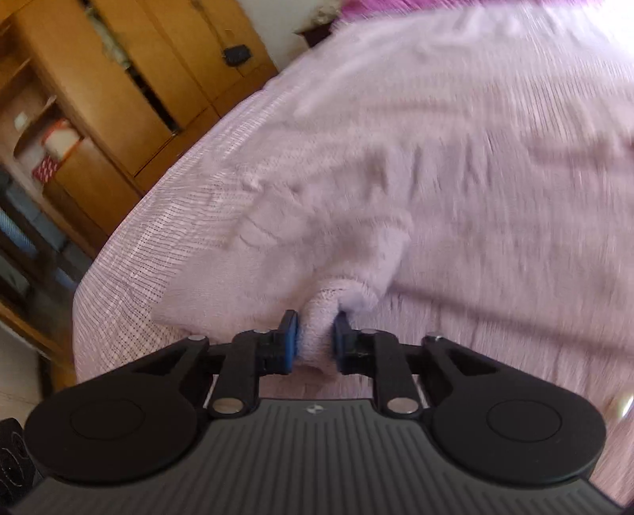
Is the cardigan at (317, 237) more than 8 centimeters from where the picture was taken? Yes.
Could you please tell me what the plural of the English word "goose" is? Geese
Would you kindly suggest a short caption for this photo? Gripper grasping a pink knitted garment
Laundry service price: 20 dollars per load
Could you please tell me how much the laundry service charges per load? 20 dollars
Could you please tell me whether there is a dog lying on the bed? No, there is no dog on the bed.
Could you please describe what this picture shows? A black gripper is holding part of a pale pink knitted garment that lies on a bed with a light pink cover, with wooden furniture in the background.
